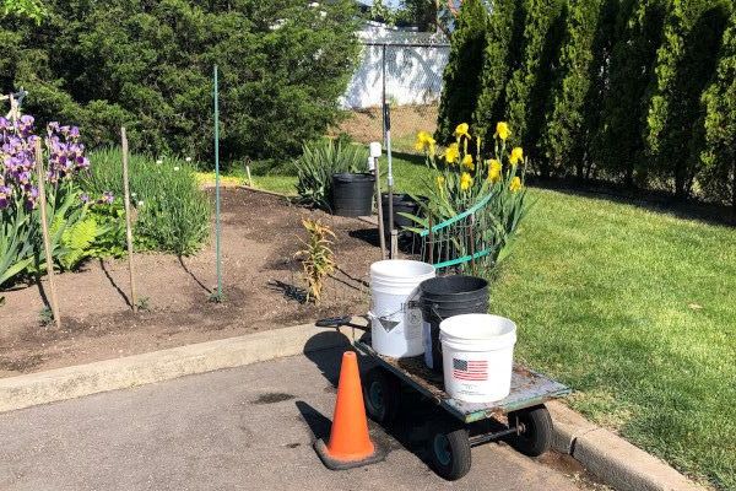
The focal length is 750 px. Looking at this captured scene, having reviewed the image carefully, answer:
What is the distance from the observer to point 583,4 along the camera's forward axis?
10289 mm

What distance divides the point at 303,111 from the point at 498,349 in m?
8.78

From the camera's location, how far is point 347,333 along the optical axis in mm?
5273

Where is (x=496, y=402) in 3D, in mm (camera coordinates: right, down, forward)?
(582, 710, 3426)

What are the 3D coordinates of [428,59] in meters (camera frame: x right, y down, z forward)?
(1.90, -5.80, 23.56)

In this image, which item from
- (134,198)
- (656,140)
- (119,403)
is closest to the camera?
(119,403)

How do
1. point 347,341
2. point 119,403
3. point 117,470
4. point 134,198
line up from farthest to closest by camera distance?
point 134,198, point 347,341, point 119,403, point 117,470

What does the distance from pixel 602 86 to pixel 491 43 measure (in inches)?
83.7

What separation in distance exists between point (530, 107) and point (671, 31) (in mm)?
2757

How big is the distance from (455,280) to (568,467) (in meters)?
1.07

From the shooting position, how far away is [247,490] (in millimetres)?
3477

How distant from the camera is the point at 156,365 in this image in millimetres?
4664

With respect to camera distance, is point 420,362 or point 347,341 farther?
point 347,341

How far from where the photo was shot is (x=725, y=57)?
823 centimetres

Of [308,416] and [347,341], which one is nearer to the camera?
[308,416]

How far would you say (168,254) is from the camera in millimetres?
6879

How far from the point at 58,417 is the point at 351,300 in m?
2.37

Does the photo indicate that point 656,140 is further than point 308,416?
Yes

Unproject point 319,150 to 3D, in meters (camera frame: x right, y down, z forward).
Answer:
(-0.60, -1.18, 9.37)

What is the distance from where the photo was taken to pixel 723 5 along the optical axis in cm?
849

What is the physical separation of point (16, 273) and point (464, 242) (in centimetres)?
349

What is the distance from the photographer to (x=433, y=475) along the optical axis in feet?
11.8

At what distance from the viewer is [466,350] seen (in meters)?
3.33
